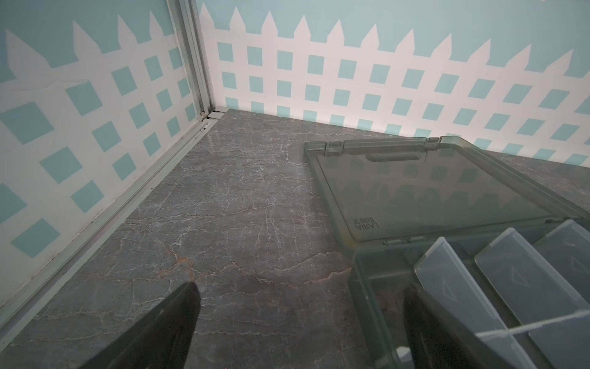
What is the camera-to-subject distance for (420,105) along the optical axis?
1.325ft

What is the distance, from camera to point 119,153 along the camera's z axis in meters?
0.304

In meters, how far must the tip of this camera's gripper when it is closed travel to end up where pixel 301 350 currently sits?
0.100

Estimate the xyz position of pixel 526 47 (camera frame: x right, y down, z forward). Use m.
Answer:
(0.361, -0.194, 0.327)

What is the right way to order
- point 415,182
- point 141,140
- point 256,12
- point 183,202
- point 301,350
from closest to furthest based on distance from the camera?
point 301,350 < point 183,202 < point 415,182 < point 141,140 < point 256,12

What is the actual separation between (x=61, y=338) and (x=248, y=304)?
13.7cm

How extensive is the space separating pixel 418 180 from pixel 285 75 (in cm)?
30.3

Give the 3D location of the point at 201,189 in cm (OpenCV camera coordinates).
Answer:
(-12.8, 1.4, 26.9)

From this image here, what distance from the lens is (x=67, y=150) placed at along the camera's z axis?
24.1cm

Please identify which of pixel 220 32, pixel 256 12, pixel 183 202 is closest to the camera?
pixel 183 202

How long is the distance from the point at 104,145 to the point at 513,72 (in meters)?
0.645

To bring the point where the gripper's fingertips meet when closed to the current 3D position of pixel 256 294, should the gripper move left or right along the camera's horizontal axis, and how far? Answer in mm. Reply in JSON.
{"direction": "left", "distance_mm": 38}

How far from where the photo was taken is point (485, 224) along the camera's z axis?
0.259 m

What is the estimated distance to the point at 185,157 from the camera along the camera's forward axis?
0.313 m

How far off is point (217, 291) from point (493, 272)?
26.5 cm

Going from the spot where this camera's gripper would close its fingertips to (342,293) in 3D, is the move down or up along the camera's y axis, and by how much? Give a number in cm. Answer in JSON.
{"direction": "down", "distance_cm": 5.0}

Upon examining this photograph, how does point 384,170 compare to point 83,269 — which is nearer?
point 83,269

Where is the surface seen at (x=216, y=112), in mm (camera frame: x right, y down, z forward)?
(-186, -138, 463)

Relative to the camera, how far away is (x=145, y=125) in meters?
0.340

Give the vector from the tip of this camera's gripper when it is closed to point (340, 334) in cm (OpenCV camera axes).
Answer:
(3.5, 7.0, 7.6)

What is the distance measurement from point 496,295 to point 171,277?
0.309 meters

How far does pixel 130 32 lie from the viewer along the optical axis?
29.3 centimetres

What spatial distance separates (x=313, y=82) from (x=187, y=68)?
0.252 m

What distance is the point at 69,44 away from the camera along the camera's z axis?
0.228 metres

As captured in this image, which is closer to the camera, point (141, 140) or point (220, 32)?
point (141, 140)

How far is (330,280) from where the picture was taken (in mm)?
200

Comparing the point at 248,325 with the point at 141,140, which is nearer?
the point at 248,325
